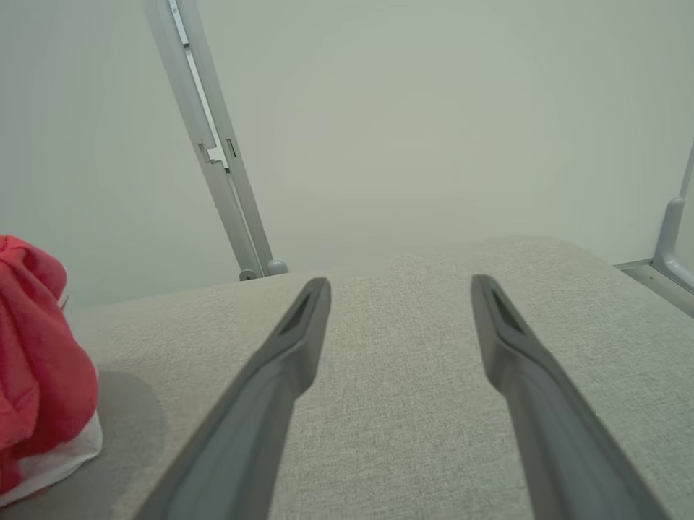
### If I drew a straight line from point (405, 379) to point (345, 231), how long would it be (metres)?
0.530

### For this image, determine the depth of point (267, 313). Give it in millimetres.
388

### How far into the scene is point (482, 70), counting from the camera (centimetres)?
63.1

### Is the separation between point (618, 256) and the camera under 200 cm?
Yes.

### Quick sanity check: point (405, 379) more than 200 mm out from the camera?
Yes.

